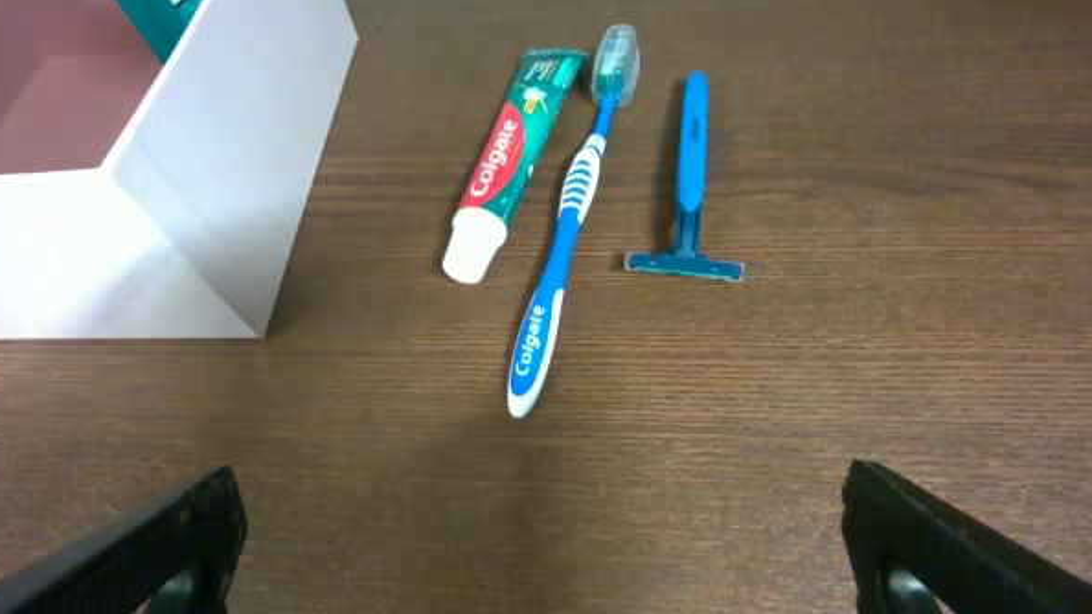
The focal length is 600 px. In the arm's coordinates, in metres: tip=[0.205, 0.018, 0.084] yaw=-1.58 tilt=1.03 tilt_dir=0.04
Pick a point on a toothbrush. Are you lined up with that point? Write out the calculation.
Toothbrush: pixel (616, 59)
Going straight down, the gripper lands at: (557, 584)
Error right in the picture: about 0.033 m
Error up in the picture: about 0.211 m
Picture right, in the arm's axes = (cos(yaw), sin(yaw)) = (cos(-1.58), sin(-1.58)) = (-0.009, -1.000)
Picture up, in the arm's axes = (-sin(yaw), cos(yaw)) = (1.000, -0.009)
Move = error right * picture right + error up * picture up = 0.033 * (-0.009, -1.000) + 0.211 * (1.000, -0.009) = (0.211, -0.035) m
Target = tip + move = (0.205, 0.018) + (0.211, -0.035) = (0.416, -0.017) m
Length of the move = sqrt(0.211^2 + (-0.035)^2) = 0.214 m
Lined up (within 0.02 m)? 0.214 >= 0.02, so no
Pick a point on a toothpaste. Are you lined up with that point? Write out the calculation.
Toothpaste: pixel (552, 65)
Going straight down, the gripper lands at: (557, 584)
Error right in the picture: about 0.004 m
Error up in the picture: about 0.224 m
Picture right, in the arm's axes = (cos(yaw), sin(yaw)) = (cos(-1.58), sin(-1.58)) = (-0.009, -1.000)
Picture up, in the arm's axes = (-sin(yaw), cos(yaw)) = (1.000, -0.009)
Move = error right * picture right + error up * picture up = 0.004 * (-0.009, -1.000) + 0.224 * (1.000, -0.009) = (0.224, -0.006) m
Target = tip + move = (0.205, 0.018) + (0.224, -0.006) = (0.429, 0.012) m
Length of the move = sqrt(0.224^2 + (-0.006)^2) = 0.224 m
Lined up (within 0.02 m)? 0.224 >= 0.02, so no
